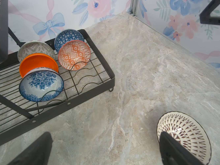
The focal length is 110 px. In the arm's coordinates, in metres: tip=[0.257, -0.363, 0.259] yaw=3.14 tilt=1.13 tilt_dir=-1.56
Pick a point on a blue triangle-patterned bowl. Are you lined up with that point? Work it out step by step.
Blue triangle-patterned bowl: at (68, 38)
Spot straight below the gripper: (108, 157)
Offset right in the picture: about -0.133 m
Offset up in the picture: about 0.322 m
Picture right, in the arm's axes = (cos(yaw), sin(yaw)) = (cos(3.14), sin(3.14)) = (-1.000, 0.002)
Picture up, in the arm's axes = (-sin(yaw), cos(yaw)) = (-0.002, -1.000)
Move = offset right * picture right + offset up * picture up = -0.133 * (-1.000, 0.002) + 0.322 * (-0.002, -1.000) = (0.132, -0.322) m
Goal = tip + move = (0.257, -0.363) + (0.132, -0.322) = (0.389, -0.685) m
Distance to move = sqrt(0.132^2 + (-0.322)^2) = 0.348 m
Lined up (within 0.02 m)? 0.348 >= 0.02, so no
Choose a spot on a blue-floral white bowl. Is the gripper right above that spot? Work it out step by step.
Blue-floral white bowl: at (41, 83)
Spot straight below the gripper: (108, 157)
Offset right in the picture: about -0.220 m
Offset up in the picture: about 0.193 m
Picture right, in the arm's axes = (cos(yaw), sin(yaw)) = (cos(3.14), sin(3.14)) = (-1.000, 0.002)
Picture up, in the arm's axes = (-sin(yaw), cos(yaw)) = (-0.002, -1.000)
Move = offset right * picture right + offset up * picture up = -0.220 * (-1.000, 0.002) + 0.193 * (-0.002, -1.000) = (0.220, -0.193) m
Goal = tip + move = (0.257, -0.363) + (0.220, -0.193) = (0.477, -0.556) m
Distance to move = sqrt(0.220^2 + (-0.193)^2) = 0.293 m
Lined up (within 0.02 m)? 0.293 >= 0.02, so no
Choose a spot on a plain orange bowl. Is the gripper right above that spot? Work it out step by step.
Plain orange bowl: at (37, 63)
Spot straight below the gripper: (108, 157)
Offset right in the picture: about -0.226 m
Offset up in the picture: about 0.235 m
Picture right, in the arm's axes = (cos(yaw), sin(yaw)) = (cos(3.14), sin(3.14)) = (-1.000, 0.002)
Picture up, in the arm's axes = (-sin(yaw), cos(yaw)) = (-0.002, -1.000)
Move = offset right * picture right + offset up * picture up = -0.226 * (-1.000, 0.002) + 0.235 * (-0.002, -1.000) = (0.226, -0.235) m
Goal = tip + move = (0.257, -0.363) + (0.226, -0.235) = (0.483, -0.598) m
Distance to move = sqrt(0.226^2 + (-0.235)^2) = 0.326 m
Lined up (within 0.02 m)? 0.326 >= 0.02, so no
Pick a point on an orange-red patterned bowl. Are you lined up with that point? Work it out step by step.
Orange-red patterned bowl: at (74, 54)
Spot straight below the gripper: (108, 157)
Offset right in the picture: about -0.128 m
Offset up in the picture: about 0.319 m
Picture right, in the arm's axes = (cos(yaw), sin(yaw)) = (cos(3.14), sin(3.14)) = (-1.000, 0.002)
Picture up, in the arm's axes = (-sin(yaw), cos(yaw)) = (-0.002, -1.000)
Move = offset right * picture right + offset up * picture up = -0.128 * (-1.000, 0.002) + 0.319 * (-0.002, -1.000) = (0.127, -0.319) m
Goal = tip + move = (0.257, -0.363) + (0.127, -0.319) = (0.384, -0.682) m
Distance to move = sqrt(0.127^2 + (-0.319)^2) = 0.343 m
Lined up (within 0.02 m)? 0.343 >= 0.02, so no
